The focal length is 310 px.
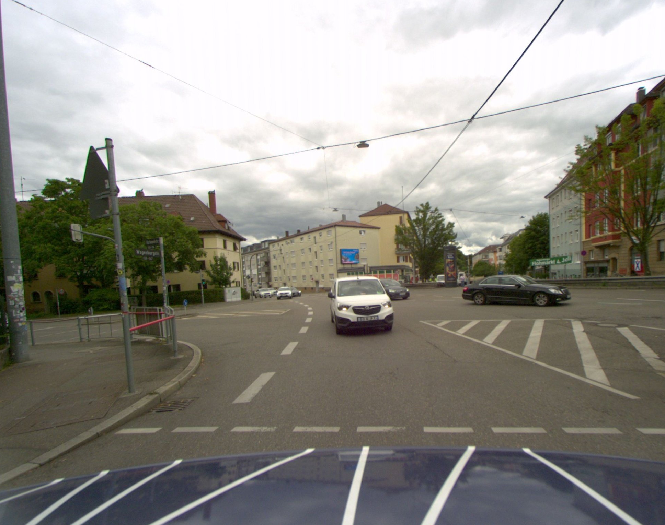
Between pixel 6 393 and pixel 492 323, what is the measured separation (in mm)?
12179

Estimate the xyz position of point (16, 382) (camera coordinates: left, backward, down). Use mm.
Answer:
(6339, -6921, 2474)

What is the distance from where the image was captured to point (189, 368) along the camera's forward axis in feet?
22.6

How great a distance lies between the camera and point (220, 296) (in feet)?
126

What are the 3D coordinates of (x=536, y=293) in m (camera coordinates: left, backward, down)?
(-8.93, -12.62, 1.33)

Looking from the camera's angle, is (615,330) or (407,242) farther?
(407,242)

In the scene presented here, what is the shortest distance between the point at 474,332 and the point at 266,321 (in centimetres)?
1017

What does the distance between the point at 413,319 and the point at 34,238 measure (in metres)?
38.0

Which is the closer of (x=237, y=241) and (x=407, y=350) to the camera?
(x=407, y=350)

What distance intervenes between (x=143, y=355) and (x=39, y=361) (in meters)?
3.13

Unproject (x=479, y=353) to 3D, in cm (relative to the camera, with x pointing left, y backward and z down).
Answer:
(-334, -656, 204)

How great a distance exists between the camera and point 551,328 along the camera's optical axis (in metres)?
8.57

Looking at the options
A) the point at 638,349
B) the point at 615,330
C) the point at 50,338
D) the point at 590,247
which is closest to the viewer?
the point at 638,349

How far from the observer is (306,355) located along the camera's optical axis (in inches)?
299

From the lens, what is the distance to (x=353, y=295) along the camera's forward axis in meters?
11.5

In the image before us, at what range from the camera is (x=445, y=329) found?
32.1ft

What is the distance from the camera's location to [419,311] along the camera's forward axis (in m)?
15.0

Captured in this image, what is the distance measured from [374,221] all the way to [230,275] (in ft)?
116

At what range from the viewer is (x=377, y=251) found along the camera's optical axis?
64.5m

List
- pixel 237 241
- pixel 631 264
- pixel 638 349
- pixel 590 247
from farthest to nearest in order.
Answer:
pixel 237 241 → pixel 590 247 → pixel 631 264 → pixel 638 349

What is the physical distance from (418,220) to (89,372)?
114 ft

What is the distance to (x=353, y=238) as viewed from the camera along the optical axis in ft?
201

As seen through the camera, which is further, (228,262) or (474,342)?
(228,262)
